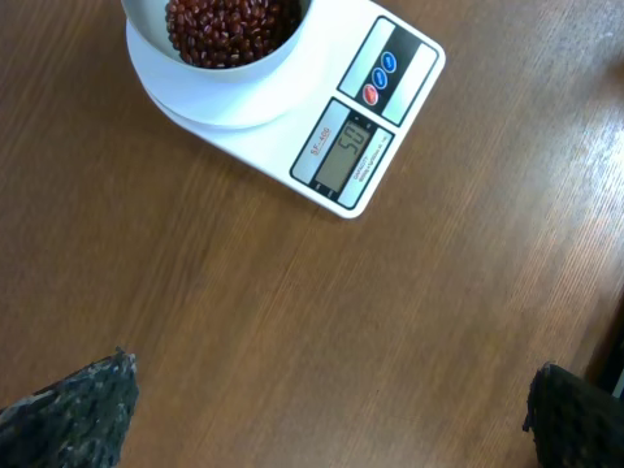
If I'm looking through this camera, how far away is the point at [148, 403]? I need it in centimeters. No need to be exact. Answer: About 33 centimeters.
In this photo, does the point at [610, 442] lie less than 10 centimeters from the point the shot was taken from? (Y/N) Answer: Y.
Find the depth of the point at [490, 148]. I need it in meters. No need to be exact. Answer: About 0.33 meters.
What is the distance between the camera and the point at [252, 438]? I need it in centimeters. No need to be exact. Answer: About 33 centimeters.
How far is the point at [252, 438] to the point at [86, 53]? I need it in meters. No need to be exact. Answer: About 0.33 meters.
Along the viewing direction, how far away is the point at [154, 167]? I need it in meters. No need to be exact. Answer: About 0.34 meters.
